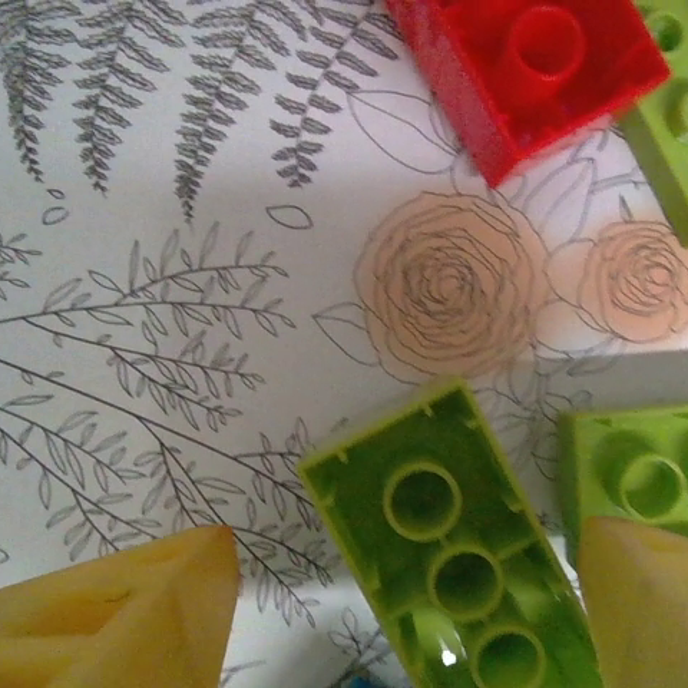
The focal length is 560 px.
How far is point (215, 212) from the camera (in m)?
0.11
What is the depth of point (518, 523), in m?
0.10
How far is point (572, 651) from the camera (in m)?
0.10
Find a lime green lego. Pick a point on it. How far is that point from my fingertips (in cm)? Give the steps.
Where the fingertips would meet: pixel (408, 549), depth: about 9.4 cm
Lime green lego: pixel (419, 500), depth: about 10.0 cm
Ahead = object depth - fingertip depth = 10.0 - 9.4 = 0.6 cm
Right of the fingertips: about 0.2 cm
Down from the fingertips: about -0.6 cm
Total distance = sqrt(ahead^2 + right^2 + down^2) = sqrt(0.6^2 + 0.2^2 + (-0.6)^2) = 0.9 cm
